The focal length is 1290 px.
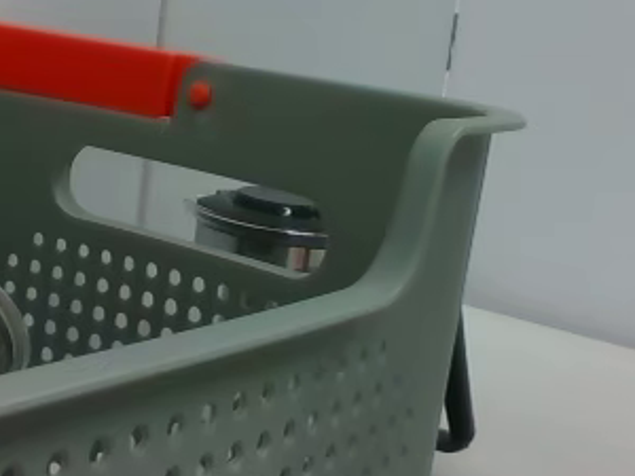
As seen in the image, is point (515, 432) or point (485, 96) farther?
point (485, 96)

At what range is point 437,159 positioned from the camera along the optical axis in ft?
0.96

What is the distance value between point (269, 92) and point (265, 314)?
16.6cm

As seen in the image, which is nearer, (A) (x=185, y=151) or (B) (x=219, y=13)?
(A) (x=185, y=151)

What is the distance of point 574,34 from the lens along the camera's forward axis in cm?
93.0

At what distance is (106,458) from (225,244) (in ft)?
1.19

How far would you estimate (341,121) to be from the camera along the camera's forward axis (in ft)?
1.27

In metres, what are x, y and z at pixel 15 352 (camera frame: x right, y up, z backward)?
(-0.074, -0.028, -0.315)

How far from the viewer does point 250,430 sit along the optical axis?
0.26 m

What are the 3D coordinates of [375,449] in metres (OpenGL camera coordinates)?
(0.013, -0.050, -0.313)

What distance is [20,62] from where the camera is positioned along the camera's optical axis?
456 mm

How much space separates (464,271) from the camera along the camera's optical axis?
1.115ft

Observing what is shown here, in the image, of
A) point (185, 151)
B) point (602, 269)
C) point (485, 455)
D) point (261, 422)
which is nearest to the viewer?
point (261, 422)

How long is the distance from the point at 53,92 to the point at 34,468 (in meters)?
0.27

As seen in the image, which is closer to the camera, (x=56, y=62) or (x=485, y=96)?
(x=56, y=62)

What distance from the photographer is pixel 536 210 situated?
37.84 inches

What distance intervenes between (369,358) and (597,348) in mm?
631

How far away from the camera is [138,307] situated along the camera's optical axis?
1.439 feet

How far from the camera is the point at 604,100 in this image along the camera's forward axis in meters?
0.93

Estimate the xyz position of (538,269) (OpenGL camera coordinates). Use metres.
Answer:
(0.159, -0.022, -0.967)

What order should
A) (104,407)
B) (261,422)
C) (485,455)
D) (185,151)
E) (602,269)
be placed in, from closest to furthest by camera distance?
(104,407)
(261,422)
(185,151)
(485,455)
(602,269)

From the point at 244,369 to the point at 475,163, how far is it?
9.7 cm

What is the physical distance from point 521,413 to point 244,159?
0.37 metres
